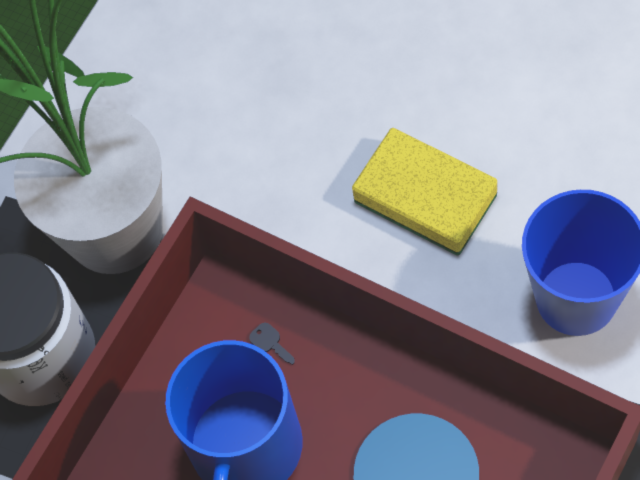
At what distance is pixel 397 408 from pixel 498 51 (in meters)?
0.33

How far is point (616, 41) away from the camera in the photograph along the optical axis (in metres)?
1.37

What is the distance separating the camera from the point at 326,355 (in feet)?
4.17

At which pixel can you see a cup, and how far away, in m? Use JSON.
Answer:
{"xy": [581, 258], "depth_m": 1.276}

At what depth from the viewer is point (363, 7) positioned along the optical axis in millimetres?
1403

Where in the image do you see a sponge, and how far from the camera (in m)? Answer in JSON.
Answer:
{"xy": [425, 191], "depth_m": 1.294}

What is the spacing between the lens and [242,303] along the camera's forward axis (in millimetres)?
1294

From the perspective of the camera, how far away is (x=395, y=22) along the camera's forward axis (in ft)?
4.57

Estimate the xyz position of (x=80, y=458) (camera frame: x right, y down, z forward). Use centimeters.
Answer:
(-18.4, 16.8, 125.3)

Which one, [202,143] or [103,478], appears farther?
[202,143]

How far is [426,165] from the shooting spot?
4.277 ft

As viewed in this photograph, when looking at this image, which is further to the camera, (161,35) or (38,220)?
(161,35)

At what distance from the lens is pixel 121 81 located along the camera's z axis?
1.18 meters

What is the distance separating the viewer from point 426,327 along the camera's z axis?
121.2cm

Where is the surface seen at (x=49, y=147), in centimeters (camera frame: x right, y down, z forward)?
(-20.8, -7.1, 125.4)

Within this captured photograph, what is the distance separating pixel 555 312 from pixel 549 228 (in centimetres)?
6.4

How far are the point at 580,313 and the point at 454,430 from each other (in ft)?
0.43

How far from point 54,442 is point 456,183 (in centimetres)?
37.4

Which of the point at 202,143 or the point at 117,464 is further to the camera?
the point at 202,143
